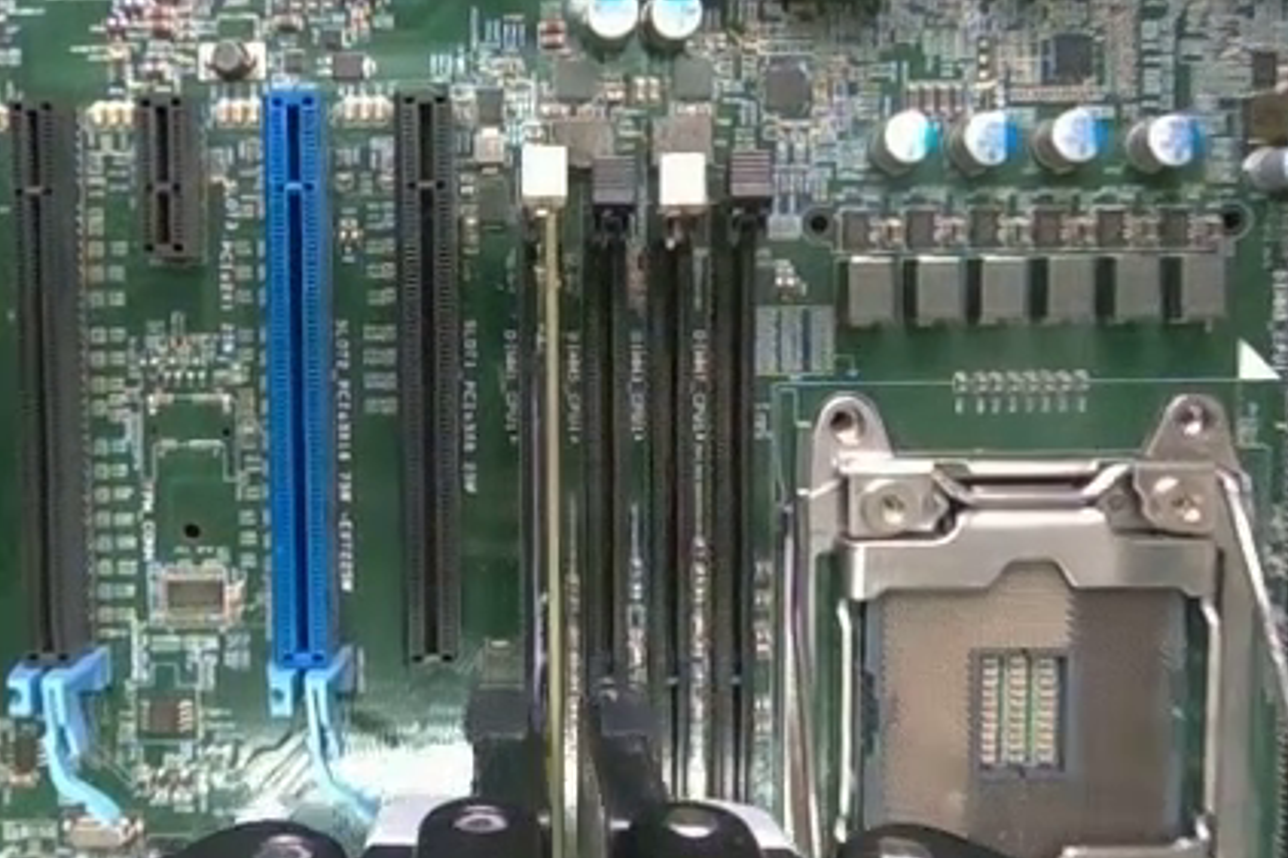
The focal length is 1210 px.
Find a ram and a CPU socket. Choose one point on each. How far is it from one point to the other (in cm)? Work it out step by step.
Ram: pixel (553, 499), depth ≈ 18.6 cm
CPU socket: pixel (1023, 679), depth ≈ 19.4 cm
Difference across the image ≈ 8.3 cm
Depth difference = 19.4 - 18.6 = 0.8 cm
Distance = √(difference across the image² + depth difference²) = √(8.3² + 0.8²) = 8.3 cm
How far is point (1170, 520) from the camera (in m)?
0.188
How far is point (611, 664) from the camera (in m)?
0.194
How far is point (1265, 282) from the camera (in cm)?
19.2
